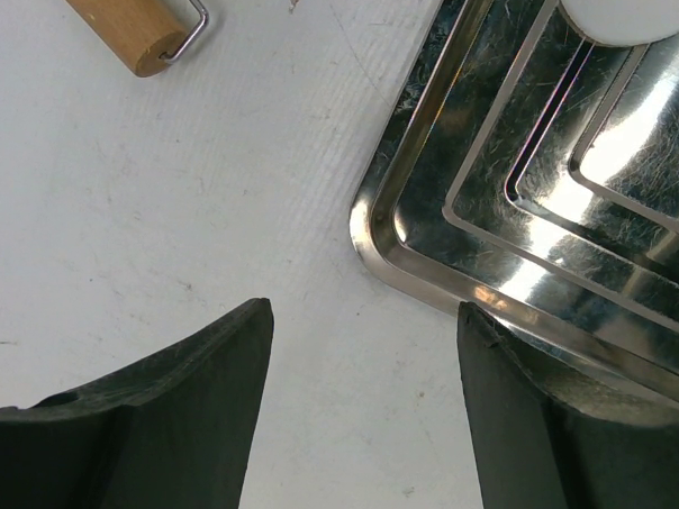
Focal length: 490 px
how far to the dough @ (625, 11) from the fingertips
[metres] 0.169 m
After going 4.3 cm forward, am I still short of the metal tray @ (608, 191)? yes
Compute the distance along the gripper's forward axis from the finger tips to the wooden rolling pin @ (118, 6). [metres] 0.128 m
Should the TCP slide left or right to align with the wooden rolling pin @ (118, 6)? left
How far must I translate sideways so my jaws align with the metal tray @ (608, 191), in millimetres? right by 113 mm
